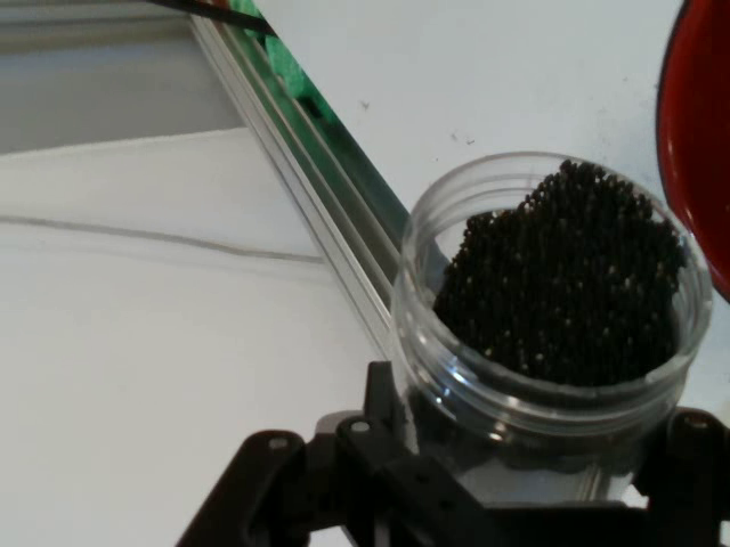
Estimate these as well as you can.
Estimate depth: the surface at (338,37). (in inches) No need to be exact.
24
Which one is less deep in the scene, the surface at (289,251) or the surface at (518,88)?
surface at (518,88)
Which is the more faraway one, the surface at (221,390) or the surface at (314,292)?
surface at (314,292)
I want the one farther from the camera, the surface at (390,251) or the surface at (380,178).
surface at (380,178)
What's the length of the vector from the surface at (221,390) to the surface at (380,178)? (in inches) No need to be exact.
13
